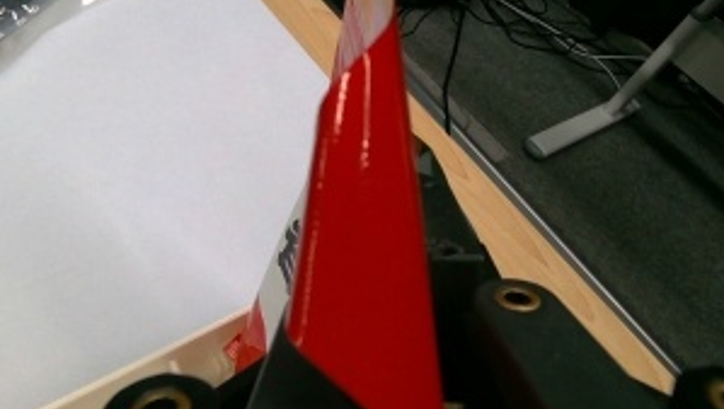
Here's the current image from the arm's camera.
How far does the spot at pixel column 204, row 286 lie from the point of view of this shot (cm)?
About 30.8 cm
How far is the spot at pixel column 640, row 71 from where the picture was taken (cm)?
About 149.7 cm
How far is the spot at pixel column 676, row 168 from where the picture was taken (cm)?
About 162.3 cm
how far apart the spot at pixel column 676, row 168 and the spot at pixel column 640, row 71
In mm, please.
About 342 mm
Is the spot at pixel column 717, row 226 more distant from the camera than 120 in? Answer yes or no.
No
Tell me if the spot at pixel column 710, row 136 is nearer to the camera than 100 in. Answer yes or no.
Yes
